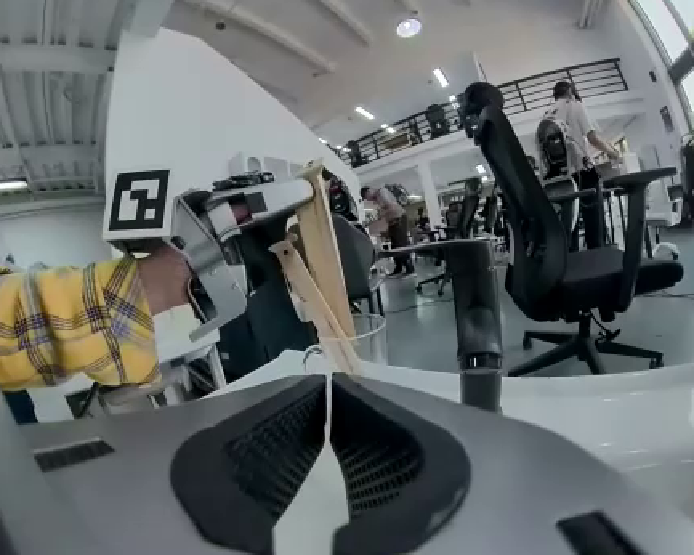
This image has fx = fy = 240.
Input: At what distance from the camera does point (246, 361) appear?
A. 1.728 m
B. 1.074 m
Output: B
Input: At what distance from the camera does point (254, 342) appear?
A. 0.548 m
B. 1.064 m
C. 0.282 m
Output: B
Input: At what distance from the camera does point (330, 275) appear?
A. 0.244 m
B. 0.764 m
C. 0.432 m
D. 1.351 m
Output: A
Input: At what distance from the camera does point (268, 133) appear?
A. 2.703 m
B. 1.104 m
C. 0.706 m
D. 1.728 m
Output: A
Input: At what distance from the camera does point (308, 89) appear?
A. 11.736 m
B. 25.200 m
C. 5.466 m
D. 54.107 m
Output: C
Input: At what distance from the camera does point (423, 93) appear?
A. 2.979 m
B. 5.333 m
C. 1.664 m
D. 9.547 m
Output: B
